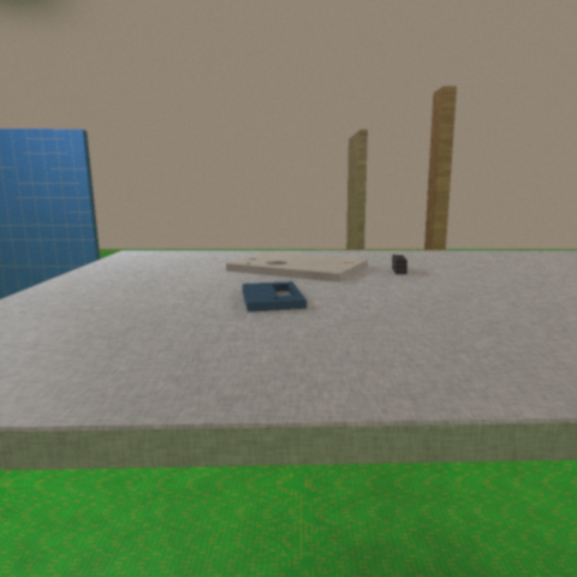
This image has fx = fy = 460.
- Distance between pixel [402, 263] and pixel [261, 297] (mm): 275
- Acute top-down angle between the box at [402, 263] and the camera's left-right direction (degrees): 84
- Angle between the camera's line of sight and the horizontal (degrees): 13
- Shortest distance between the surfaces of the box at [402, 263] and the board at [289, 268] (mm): 41
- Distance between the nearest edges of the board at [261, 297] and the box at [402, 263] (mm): 186
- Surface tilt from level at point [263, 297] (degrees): 1
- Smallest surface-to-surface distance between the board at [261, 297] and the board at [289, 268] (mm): 66
